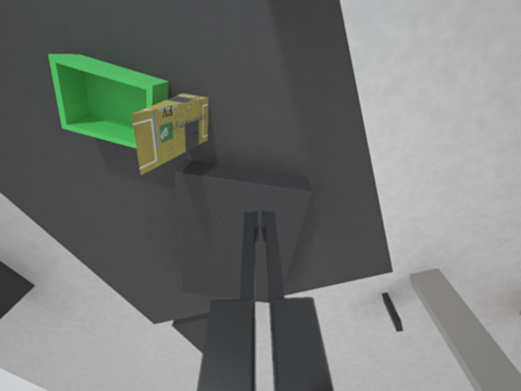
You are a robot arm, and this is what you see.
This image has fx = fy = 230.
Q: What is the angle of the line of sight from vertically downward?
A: Roughly 32 deg.
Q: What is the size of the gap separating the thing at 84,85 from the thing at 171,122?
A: Roughly 1.7 cm.
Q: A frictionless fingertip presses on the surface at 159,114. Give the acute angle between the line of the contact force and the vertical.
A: Roughly 75 deg.
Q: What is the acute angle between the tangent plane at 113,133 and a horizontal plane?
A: Roughly 89 deg.
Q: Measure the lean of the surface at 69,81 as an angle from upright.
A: Roughly 0 deg.
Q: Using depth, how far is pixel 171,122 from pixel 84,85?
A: Roughly 14.2 cm.
